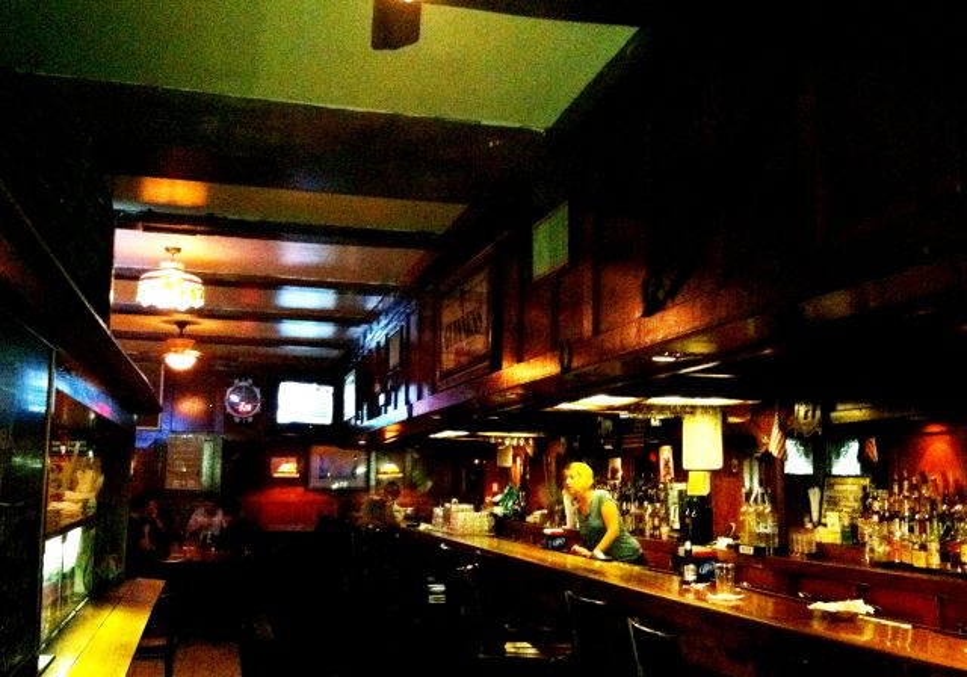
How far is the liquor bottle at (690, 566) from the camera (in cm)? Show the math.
Edges: (688, 540), (689, 586)
Actual size: about 27.6 cm
Size in pixels = sqrt((689 - 688)^2 + (586 - 540)^2) = 46 px
Focal length: about 940 px
Depth = focal length * actual size / size in pixels = 940 * 27.6 / 46 = 564.0 cm
